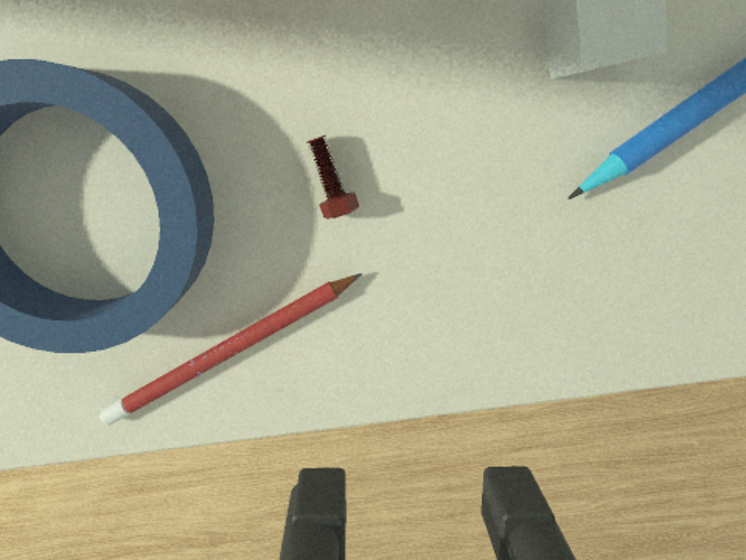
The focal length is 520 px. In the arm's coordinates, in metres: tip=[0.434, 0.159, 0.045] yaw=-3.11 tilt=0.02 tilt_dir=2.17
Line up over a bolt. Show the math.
Bolt: pixel (331, 182)
Going straight down, the gripper lands at: (381, 309)
Error right in the picture ~ -0.019 m
Error up in the picture ~ 0.053 m
Picture right, in the arm's axes = (cos(yaw), sin(yaw)) = (cos(-3.11), sin(-3.11)) = (-1.000, -0.032)
Picture up, in the arm's axes = (-sin(yaw), cos(yaw)) = (0.032, -1.000)
Move = error right * picture right + error up * picture up = -0.019 * (-1.000, -0.032) + 0.053 * (0.032, -1.000) = (0.021, -0.052) m
New position = tip + move = (0.434, 0.159) + (0.021, -0.052) = (0.455, 0.107) m
Distance to move = sqrt(0.021**2 + (-0.052)**2) = 0.056 m
Lined up before the move (within 0.02 m)? 0.056 >= 0.02, so no
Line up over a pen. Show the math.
Pen: pixel (227, 349)
Going straight down, the gripper lands at: (381, 309)
Error right in the picture ~ -0.063 m
Error up in the picture ~ -0.014 m
Picture right, in the arm's axes = (cos(yaw), sin(yaw)) = (cos(-3.11), sin(-3.11)) = (-1.000, -0.032)
Picture up, in the arm's axes = (-sin(yaw), cos(yaw)) = (0.032, -1.000)
Move = error right * picture right + error up * picture up = -0.063 * (-1.000, -0.032) + (-0.014) * (0.032, -1.000) = (0.063, 0.016) m
New position = tip + move = (0.434, 0.159) + (0.063, 0.016) = (0.497, 0.175) m
Distance to move = sqrt(0.063**2 + 0.016**2) = 0.065 m
Lined up before the move (within 0.02 m)? 0.065 >= 0.02, so no
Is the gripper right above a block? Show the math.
Block: pixel (602, 33)
Going straight down, the gripper lands at: (381, 309)
Error right in the picture ~ 0.066 m
Error up in the picture ~ 0.100 m
Picture right, in the arm's axes = (cos(yaw), sin(yaw)) = (cos(-3.11), sin(-3.11)) = (-1.000, -0.032)
Picture up, in the arm's axes = (-sin(yaw), cos(yaw)) = (0.032, -1.000)
Move = error right * picture right + error up * picture up = 0.066 * (-1.000, -0.032) + 0.100 * (0.032, -1.000) = (-0.063, -0.102) m
New position = tip + move = (0.434, 0.159) + (-0.063, -0.102) = (0.371, 0.057) m
Distance to move = sqrt((-0.063)**2 + (-0.102)**2) = 0.120 m
Lined up (within 0.02 m)? 0.120 >= 0.02, so no
